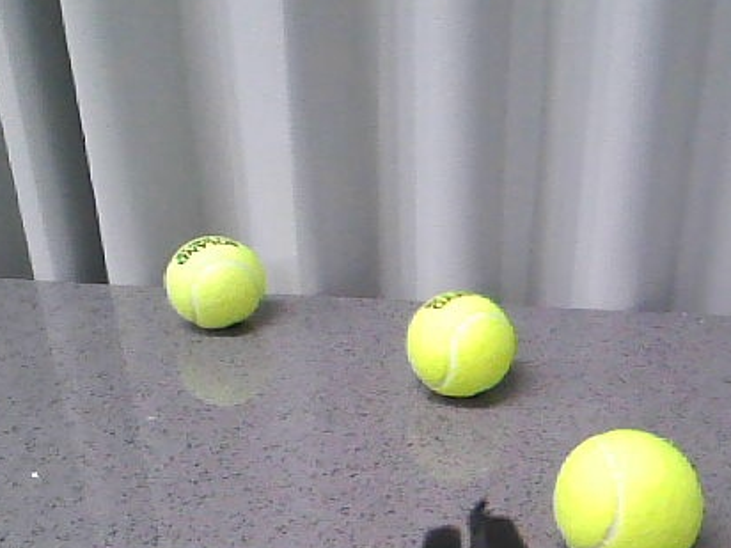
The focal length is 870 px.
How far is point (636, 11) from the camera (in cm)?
59.5
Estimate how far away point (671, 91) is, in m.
0.628
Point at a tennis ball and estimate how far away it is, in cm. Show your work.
Location: (628, 492)
Opposite edges: (554, 503), (703, 503)
Span in the image = 703 − 554 = 149 px
Physical span ≈ 6.6 cm
Depth = focal length × physical span / span in the image = 870 × 6.6 / 149 = 38.5 cm
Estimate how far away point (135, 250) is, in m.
0.711
